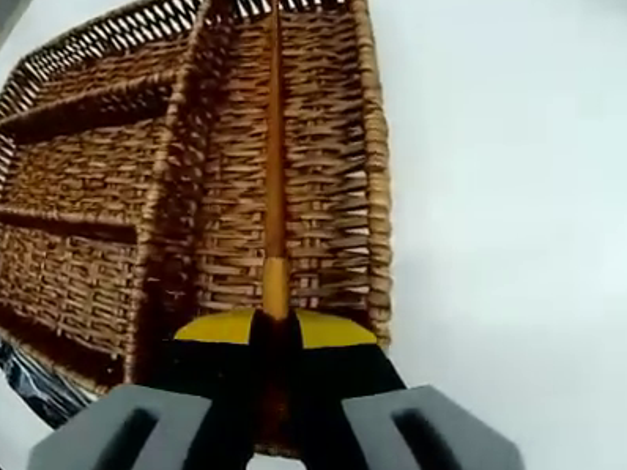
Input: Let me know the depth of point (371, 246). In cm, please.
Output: 11.3 cm, roughly.
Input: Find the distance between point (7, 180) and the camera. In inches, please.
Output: Depth: 8.9 in.
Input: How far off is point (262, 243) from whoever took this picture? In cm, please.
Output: Depth: 16.7 cm.
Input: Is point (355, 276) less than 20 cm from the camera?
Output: yes
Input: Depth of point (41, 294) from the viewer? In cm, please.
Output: Maybe 18.8 cm.
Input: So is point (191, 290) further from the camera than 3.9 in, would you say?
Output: yes
